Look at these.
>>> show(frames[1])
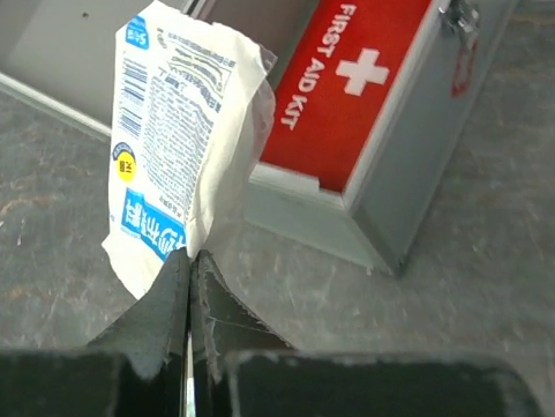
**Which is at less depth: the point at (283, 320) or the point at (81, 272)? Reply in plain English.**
The point at (283, 320) is closest.

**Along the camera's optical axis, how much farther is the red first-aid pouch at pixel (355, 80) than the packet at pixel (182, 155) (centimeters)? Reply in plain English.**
Roughly 22.2 cm farther from the camera.

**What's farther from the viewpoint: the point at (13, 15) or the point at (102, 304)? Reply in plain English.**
The more distant is the point at (102, 304).

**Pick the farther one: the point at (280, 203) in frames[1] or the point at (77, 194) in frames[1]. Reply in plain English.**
It's the point at (77, 194) in frames[1].

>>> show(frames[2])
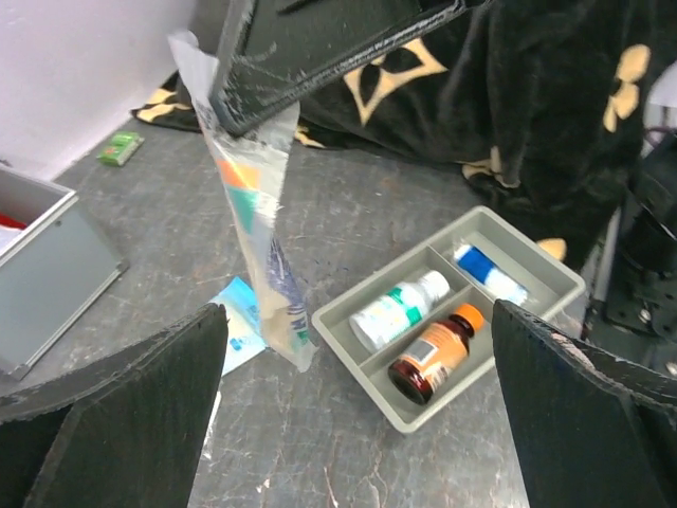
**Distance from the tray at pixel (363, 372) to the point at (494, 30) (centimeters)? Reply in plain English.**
About 34.8 cm.

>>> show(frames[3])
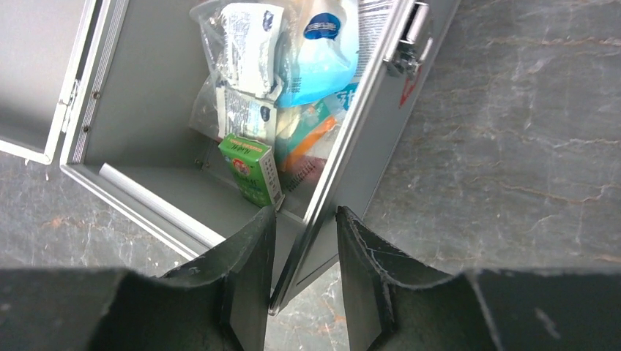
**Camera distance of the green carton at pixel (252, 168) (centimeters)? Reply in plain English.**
I'd estimate 22.4 cm.

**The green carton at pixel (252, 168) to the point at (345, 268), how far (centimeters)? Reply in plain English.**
They're about 13.1 cm apart.

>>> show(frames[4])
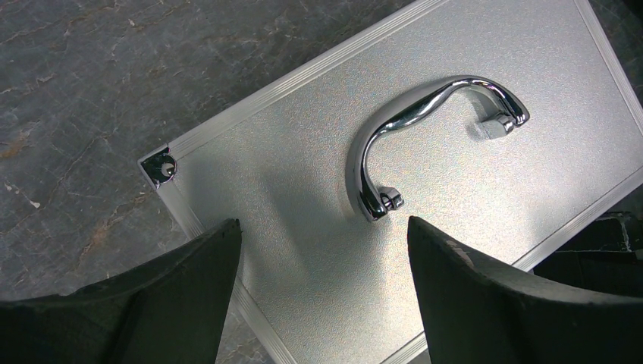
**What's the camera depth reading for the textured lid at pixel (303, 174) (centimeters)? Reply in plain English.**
Its depth is about 15.5 cm.

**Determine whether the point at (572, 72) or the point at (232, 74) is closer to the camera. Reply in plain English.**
The point at (572, 72) is the nearer one.

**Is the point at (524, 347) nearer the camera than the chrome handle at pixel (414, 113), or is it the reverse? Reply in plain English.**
The point at (524, 347) is closest.

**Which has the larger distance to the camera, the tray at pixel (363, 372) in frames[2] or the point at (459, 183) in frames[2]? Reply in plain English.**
The point at (459, 183) in frames[2] is the more distant one.

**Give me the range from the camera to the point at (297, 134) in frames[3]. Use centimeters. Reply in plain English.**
It's about 22.8 cm away.

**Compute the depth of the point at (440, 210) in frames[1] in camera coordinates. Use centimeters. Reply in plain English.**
Close to 34.0 cm.

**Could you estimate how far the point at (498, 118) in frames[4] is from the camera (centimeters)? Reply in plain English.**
16.7 cm or so.

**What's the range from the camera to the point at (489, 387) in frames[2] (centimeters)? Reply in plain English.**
Estimated at 41.3 cm.

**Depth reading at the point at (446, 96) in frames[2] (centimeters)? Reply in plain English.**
About 49.7 cm from the camera.

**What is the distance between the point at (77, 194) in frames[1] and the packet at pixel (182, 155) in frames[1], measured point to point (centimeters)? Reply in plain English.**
I get 37.5 cm.

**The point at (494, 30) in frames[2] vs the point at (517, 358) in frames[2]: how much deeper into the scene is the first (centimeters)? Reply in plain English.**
My estimate is 31.5 cm.

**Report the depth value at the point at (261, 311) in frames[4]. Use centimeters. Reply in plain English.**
Estimated at 15.3 cm.

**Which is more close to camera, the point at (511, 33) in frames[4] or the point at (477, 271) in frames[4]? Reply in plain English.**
The point at (477, 271) in frames[4].

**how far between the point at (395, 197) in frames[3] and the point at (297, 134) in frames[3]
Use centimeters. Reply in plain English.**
I'd say 8.4 cm.

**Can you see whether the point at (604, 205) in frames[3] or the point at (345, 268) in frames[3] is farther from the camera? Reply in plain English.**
That would be the point at (604, 205) in frames[3].

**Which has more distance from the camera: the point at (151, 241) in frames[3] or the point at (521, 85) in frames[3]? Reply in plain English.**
It would be the point at (151, 241) in frames[3].

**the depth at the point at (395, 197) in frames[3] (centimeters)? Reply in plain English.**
I'd estimate 22.8 cm.

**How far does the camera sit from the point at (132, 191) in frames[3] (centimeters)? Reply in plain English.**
19.3 cm.

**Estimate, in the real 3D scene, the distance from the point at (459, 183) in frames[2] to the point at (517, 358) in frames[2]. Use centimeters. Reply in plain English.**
About 48.9 cm, straight-line.

